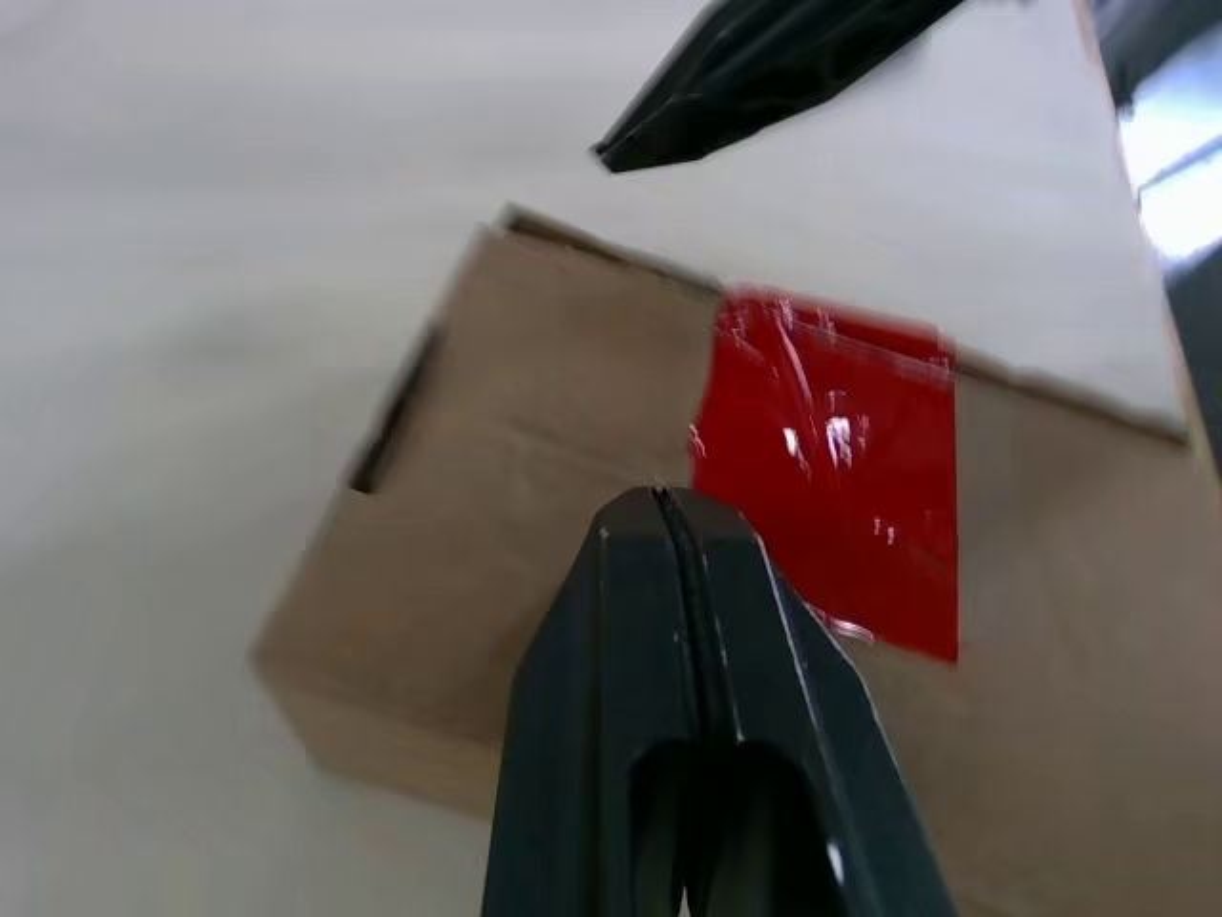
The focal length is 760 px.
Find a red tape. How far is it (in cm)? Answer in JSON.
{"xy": [842, 461], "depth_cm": 11.0}
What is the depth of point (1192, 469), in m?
0.119
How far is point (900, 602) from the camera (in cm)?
10.0
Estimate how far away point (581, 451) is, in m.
0.108
